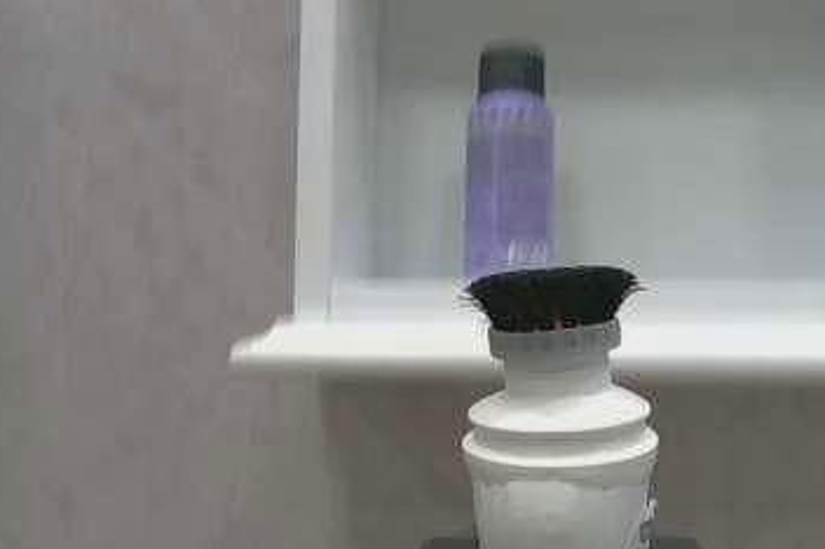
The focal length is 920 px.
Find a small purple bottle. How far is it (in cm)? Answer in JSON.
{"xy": [512, 127], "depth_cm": 45.7}
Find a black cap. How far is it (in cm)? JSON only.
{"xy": [512, 64], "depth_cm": 47.0}
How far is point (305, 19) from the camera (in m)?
0.449
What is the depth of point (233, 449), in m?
0.548
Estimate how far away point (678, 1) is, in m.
0.529
